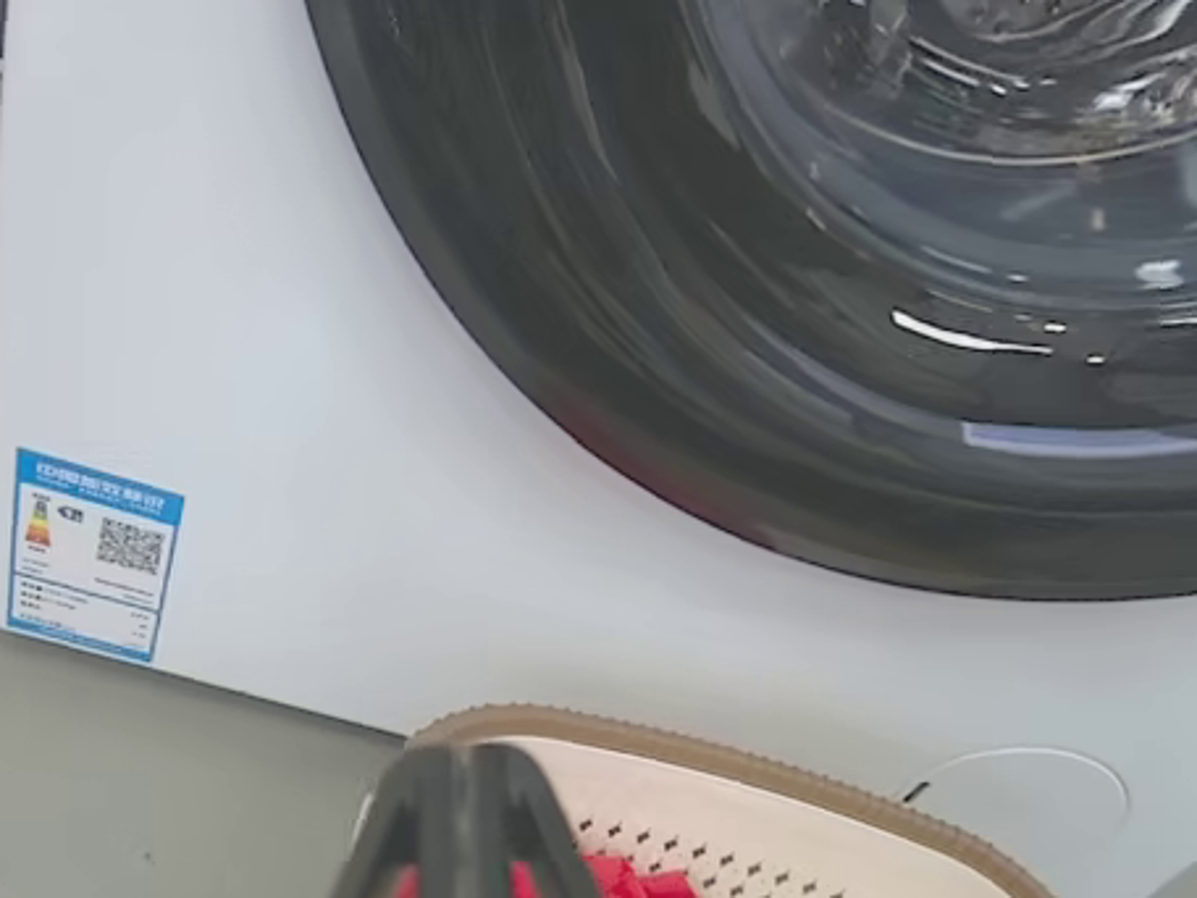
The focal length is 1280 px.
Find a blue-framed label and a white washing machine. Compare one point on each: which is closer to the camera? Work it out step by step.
Blue-framed label: pixel (98, 529), depth: about 54.5 cm
White washing machine: pixel (925, 206), depth: about 42.7 cm
Depths: 42.7 < 54.5
Closer: white washing machine
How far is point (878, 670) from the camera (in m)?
0.56
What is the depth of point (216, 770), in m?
0.60
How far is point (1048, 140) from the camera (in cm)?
42.4
